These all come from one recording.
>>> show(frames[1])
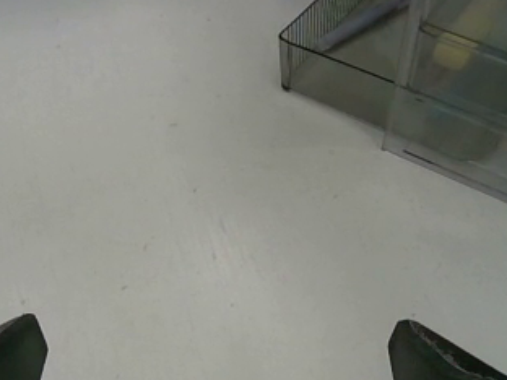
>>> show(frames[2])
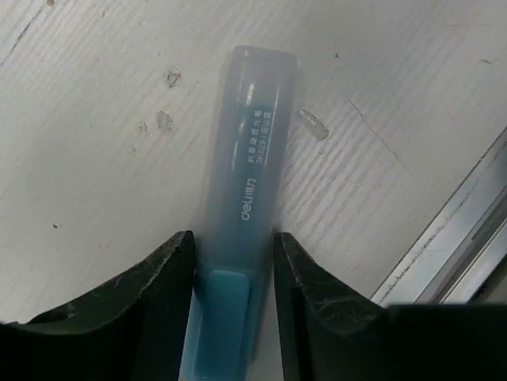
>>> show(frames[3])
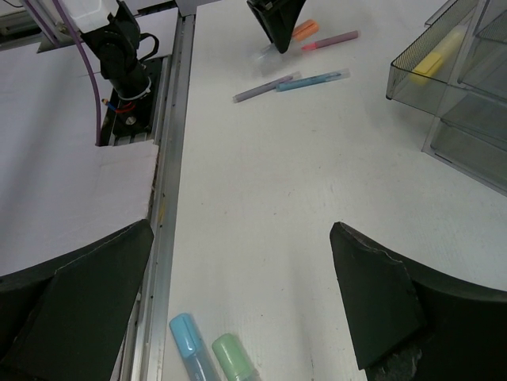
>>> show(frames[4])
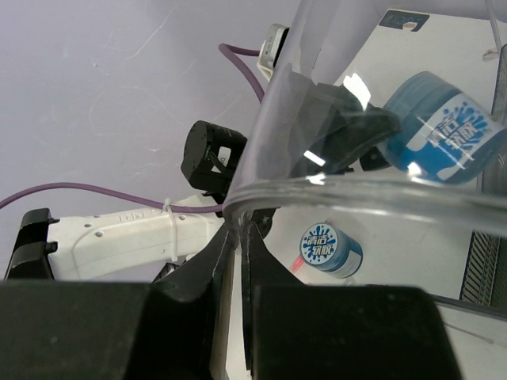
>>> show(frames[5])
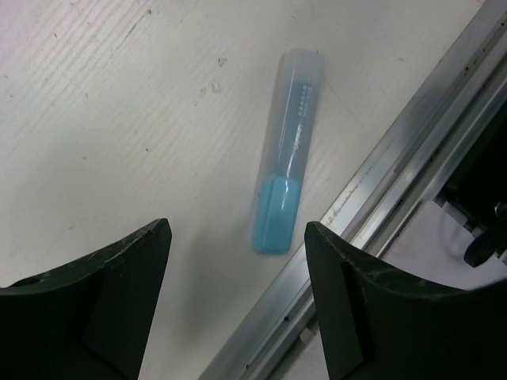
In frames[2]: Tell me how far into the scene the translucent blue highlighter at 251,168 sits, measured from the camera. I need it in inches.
I'd estimate 5.6 inches.
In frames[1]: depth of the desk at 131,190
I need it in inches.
I'd estimate 18.1 inches.
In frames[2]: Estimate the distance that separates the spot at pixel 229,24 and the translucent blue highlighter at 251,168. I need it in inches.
2.0 inches
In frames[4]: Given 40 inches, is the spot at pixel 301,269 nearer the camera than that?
Yes.
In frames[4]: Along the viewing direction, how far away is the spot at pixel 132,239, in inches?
I'd say 12.8 inches.
